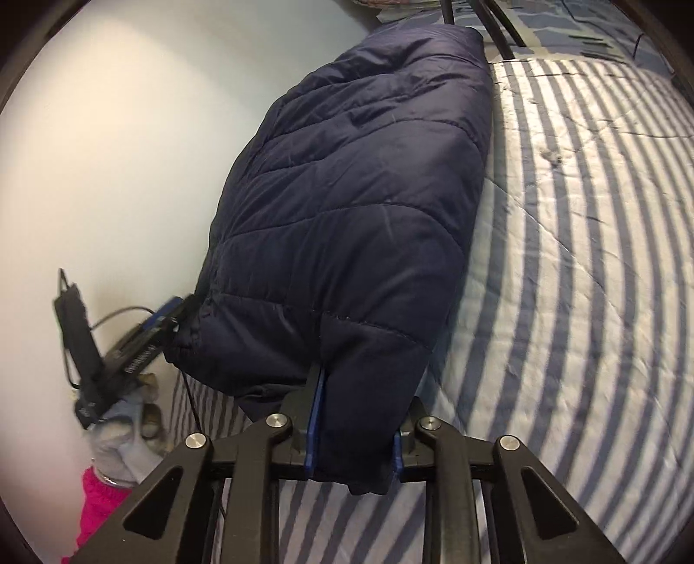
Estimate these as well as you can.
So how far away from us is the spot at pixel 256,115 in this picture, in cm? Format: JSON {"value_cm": 32.9}
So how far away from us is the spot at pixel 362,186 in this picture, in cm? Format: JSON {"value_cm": 10.4}
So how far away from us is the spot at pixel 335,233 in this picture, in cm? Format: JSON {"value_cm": 10.6}
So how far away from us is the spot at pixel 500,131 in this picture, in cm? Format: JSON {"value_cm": 13.8}
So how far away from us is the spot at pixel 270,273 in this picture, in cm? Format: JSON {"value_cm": 13.0}
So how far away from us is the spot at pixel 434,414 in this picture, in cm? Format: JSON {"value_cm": 11.4}
